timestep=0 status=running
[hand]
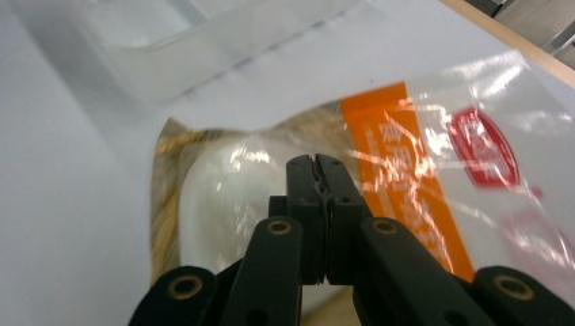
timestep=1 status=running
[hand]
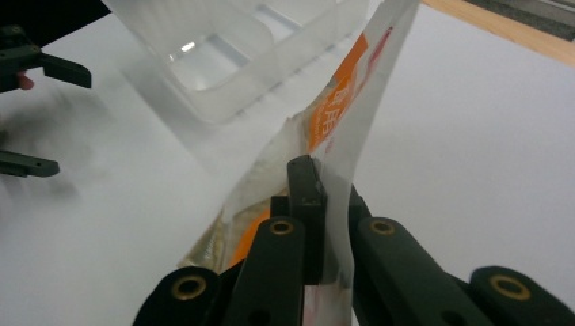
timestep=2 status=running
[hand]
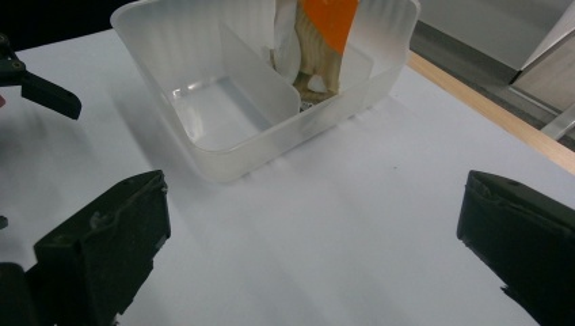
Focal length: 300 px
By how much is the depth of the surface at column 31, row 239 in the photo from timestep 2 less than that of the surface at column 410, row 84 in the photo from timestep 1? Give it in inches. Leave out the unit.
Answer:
2.7
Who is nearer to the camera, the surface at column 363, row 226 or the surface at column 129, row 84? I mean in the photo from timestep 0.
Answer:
surface at column 363, row 226
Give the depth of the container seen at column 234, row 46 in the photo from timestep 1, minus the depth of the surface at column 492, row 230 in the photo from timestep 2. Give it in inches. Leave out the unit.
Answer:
10.2
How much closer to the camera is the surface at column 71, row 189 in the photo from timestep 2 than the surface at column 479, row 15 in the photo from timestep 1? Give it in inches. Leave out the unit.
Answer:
4.2
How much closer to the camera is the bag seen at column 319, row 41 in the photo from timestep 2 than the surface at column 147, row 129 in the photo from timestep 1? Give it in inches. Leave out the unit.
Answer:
3.2
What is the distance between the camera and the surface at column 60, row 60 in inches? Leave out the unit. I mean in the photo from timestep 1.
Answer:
10.6
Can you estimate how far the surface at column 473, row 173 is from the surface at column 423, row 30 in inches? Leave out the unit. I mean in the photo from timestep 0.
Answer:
5.4
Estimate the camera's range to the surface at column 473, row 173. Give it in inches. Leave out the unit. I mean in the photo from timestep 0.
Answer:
7.4
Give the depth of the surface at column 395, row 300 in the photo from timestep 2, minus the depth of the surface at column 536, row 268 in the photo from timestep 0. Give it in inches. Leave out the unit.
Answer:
1.3
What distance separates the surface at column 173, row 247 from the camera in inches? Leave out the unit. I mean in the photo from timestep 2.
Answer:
8.3
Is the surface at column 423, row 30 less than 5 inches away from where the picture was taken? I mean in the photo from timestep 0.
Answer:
No
